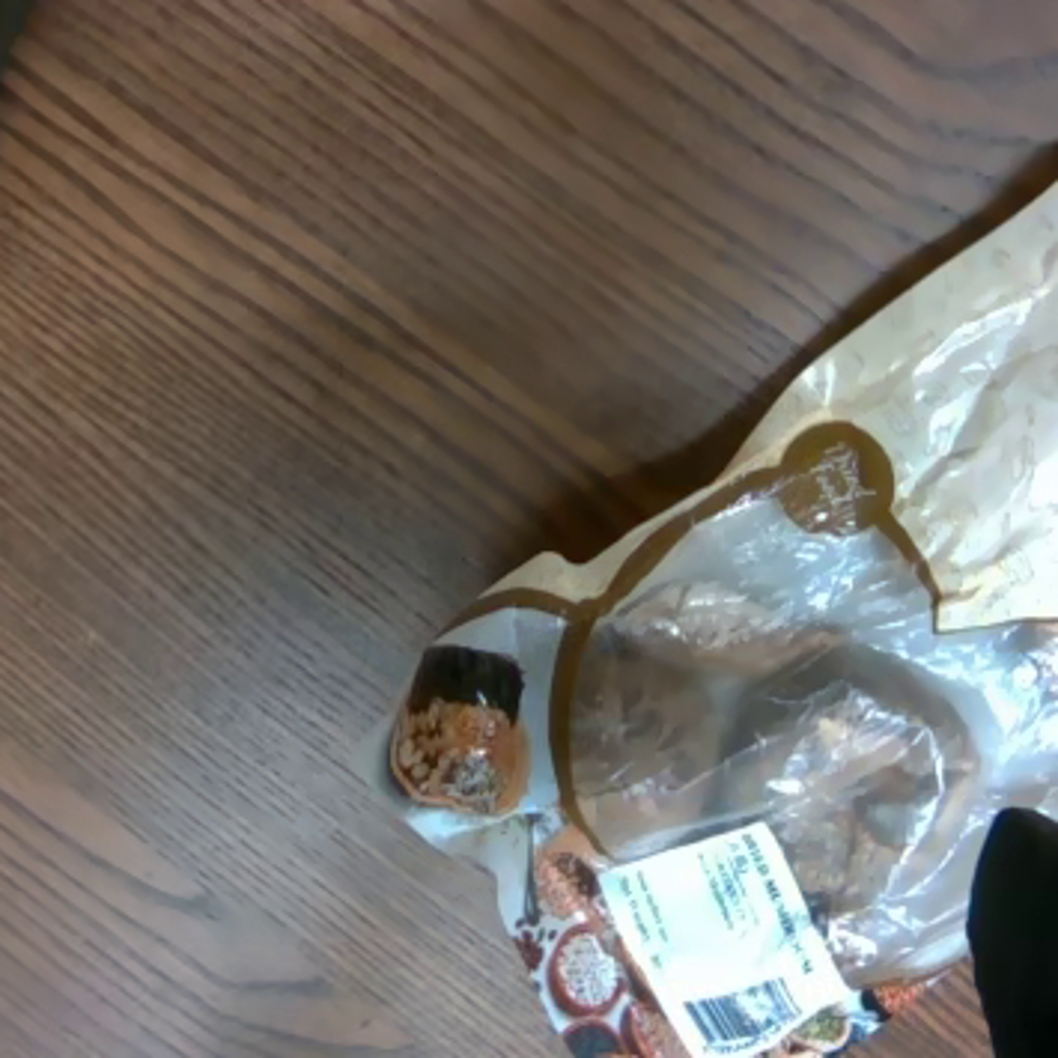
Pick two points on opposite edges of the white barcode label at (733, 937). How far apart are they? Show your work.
True size ≈ 3.8 cm
Edge pixels: (648, 979), (803, 903)
Size in pixels = √((803 - 648)² + (979 - 903)²) = 173 px
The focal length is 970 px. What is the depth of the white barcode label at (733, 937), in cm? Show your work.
Depth = focal length · true size / size in pixels = 970 · 3.8 / 173 = 21.3 cm
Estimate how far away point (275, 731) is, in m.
0.25
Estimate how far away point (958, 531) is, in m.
0.19
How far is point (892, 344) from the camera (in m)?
0.19
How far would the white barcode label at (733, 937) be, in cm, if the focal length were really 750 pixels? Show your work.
Depth = focal length · true size / size in pixels = 750 · 3.8 / 173 = 16.5 cm
